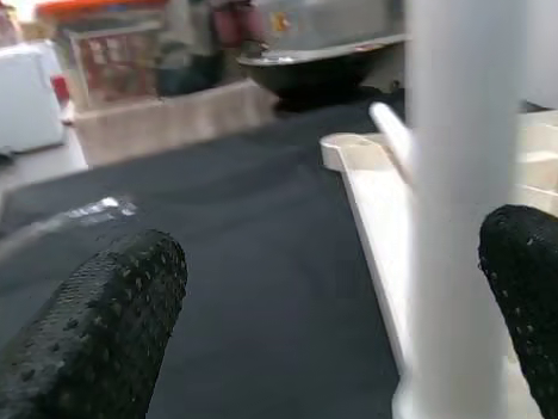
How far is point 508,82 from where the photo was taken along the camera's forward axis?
0.130m

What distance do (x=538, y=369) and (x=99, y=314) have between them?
7.1 cm

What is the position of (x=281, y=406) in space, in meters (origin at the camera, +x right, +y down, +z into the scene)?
(0.002, 0.119, 0.295)

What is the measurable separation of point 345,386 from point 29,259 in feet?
1.217

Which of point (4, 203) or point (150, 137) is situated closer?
point (4, 203)

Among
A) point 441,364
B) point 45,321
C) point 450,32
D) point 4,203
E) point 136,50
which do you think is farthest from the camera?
point 136,50

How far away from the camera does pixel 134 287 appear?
7.8cm

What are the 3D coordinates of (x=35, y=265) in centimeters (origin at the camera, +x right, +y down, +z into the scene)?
(-24.3, 5.6, 49.8)

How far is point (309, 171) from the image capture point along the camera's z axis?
2.042ft

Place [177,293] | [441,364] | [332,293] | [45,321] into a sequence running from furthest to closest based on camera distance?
[332,293] > [441,364] > [177,293] > [45,321]

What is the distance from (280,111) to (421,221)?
0.942 m

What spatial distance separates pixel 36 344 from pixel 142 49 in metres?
1.304

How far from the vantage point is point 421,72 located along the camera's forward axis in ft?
0.452

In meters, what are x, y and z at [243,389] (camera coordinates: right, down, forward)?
(-0.022, 0.114, 0.311)

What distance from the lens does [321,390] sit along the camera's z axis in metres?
0.301

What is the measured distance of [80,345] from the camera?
6.3 cm

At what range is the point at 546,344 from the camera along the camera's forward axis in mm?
77

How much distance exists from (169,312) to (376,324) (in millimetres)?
278

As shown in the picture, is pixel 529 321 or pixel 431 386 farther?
pixel 431 386

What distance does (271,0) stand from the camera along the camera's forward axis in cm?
108.2

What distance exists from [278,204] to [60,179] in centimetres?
38.5

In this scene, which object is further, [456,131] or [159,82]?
[159,82]

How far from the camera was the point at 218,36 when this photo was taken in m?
1.362
